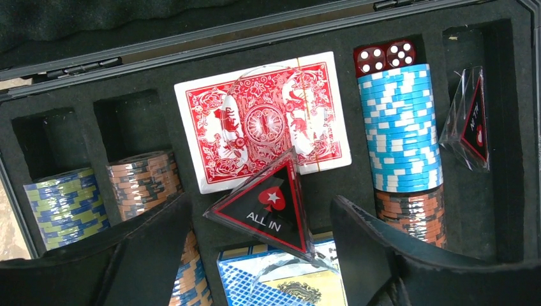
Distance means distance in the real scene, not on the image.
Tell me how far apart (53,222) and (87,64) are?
93 millimetres

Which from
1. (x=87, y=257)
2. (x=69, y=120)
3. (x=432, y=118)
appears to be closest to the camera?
(x=87, y=257)

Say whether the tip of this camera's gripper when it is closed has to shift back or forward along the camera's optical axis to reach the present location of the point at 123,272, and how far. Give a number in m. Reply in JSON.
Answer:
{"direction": "back", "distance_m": 0.068}

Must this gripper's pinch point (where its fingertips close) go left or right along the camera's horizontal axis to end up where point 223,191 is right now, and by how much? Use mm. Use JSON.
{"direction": "left", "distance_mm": 23}

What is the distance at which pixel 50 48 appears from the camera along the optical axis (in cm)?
15.6

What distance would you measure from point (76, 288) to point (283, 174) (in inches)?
3.81

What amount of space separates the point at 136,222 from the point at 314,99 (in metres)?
0.104

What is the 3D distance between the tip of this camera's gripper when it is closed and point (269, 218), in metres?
0.013

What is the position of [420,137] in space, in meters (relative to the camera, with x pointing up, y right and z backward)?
(0.009, 0.078, -0.146)

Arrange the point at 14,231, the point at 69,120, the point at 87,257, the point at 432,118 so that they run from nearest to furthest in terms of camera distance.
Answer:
the point at 87,257 < the point at 432,118 < the point at 69,120 < the point at 14,231

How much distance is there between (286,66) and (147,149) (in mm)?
110

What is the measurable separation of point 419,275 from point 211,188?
12.2 cm

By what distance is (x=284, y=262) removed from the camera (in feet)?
0.533

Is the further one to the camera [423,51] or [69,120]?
[69,120]

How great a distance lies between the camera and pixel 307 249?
157mm

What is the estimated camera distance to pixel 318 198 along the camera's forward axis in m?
0.169

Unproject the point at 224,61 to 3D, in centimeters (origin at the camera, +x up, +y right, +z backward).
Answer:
(5.3, -2.8, -15.6)

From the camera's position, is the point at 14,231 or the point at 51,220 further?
the point at 14,231

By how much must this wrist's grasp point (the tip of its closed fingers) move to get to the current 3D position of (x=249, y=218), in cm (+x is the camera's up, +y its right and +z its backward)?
(-1.2, -0.7, -0.8)

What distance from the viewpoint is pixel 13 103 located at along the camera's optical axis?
0.529 ft

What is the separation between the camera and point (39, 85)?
0.158 m

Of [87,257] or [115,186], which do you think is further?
[115,186]

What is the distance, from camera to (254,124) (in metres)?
0.151

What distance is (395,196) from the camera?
0.157 m

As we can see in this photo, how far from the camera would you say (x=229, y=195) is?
0.157 m

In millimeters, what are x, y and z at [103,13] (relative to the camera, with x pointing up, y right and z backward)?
(78, -94, -150)

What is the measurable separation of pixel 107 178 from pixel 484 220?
0.850ft
